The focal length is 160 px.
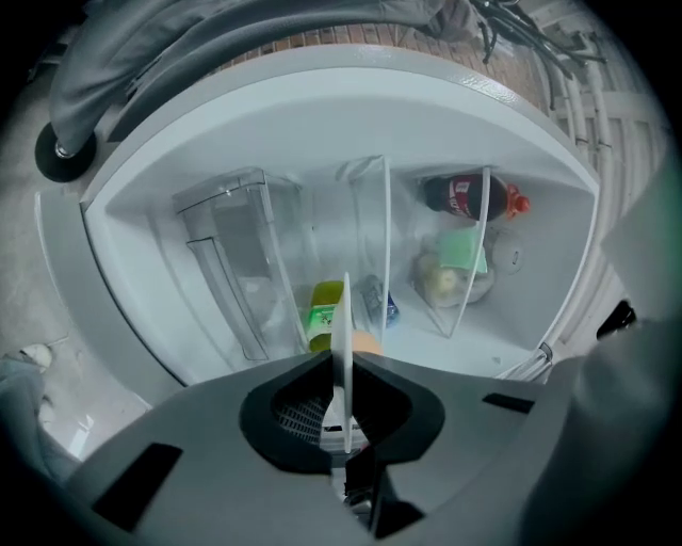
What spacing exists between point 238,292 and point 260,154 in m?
0.20

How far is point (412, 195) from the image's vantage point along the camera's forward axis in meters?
0.46

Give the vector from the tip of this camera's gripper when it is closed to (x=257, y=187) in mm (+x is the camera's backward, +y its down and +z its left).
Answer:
(-63, -160, 109)

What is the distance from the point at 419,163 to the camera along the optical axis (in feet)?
0.81

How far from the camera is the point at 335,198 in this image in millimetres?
457

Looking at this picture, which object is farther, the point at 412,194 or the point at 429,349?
the point at 412,194

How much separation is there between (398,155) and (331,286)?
14.71 inches

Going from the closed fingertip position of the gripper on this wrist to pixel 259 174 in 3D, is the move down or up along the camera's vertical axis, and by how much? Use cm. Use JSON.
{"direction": "up", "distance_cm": 17.5}

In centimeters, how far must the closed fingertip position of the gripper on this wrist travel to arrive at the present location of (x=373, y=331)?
34.3

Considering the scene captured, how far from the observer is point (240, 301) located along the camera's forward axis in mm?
236

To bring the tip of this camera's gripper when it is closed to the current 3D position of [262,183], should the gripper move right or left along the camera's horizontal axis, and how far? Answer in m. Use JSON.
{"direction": "left", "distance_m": 0.104}

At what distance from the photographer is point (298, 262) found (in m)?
0.49

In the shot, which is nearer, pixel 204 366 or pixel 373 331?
pixel 204 366

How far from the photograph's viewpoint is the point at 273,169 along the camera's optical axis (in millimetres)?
195

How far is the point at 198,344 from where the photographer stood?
0.621ft

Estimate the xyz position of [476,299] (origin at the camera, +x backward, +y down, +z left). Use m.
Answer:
(-0.413, 0.082, -0.435)

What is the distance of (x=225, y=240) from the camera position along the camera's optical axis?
0.19 metres

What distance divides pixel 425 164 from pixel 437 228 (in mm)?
319

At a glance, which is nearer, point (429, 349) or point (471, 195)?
point (471, 195)

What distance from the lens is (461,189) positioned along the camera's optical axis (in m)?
0.27

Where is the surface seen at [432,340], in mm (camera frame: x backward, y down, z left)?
(-370, 177, -244)

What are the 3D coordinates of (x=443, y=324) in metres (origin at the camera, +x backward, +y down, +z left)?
(-0.398, 0.147, -0.298)

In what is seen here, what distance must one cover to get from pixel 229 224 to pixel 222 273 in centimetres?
7.7

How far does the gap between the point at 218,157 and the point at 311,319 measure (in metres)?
0.33

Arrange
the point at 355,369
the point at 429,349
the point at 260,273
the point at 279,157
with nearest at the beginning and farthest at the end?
the point at 355,369 → the point at 279,157 → the point at 260,273 → the point at 429,349

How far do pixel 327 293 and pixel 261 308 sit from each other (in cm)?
22.2

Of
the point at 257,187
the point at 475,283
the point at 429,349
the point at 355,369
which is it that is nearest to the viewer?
the point at 355,369
